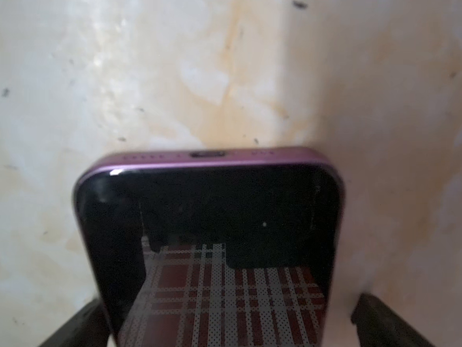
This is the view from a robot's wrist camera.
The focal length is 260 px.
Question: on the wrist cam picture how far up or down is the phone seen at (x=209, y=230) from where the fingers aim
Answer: Up: 4.1 centimeters

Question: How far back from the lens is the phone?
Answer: Approx. 7.4 centimeters

